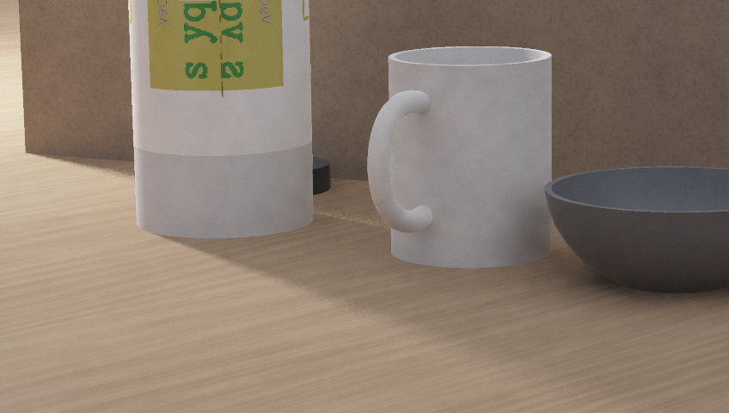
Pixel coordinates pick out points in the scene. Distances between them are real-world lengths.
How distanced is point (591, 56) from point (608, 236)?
9.43 inches

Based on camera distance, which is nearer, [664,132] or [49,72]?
[664,132]

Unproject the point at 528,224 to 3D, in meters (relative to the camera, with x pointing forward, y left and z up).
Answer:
(0.998, -0.073, -0.008)

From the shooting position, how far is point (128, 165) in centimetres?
127.9

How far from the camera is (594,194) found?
99.4 centimetres

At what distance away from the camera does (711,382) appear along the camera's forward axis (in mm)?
796

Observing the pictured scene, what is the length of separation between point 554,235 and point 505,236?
7.4 cm

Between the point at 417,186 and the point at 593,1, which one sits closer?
the point at 417,186

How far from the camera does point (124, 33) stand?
1.28 meters

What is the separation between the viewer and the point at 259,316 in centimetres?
90.8

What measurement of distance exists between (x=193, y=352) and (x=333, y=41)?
391 millimetres

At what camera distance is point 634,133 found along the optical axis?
113.2cm

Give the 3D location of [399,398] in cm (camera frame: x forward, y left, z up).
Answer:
(78.2, -1.2, -6.7)

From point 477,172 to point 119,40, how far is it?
36.3 centimetres

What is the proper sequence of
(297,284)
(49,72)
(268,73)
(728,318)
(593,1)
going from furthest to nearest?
(49,72) → (593,1) → (268,73) → (297,284) → (728,318)

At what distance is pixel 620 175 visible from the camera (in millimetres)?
1002

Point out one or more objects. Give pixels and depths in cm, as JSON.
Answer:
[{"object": "bowl", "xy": [645, 235], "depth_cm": 90.6}]

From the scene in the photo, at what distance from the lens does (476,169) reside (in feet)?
3.23
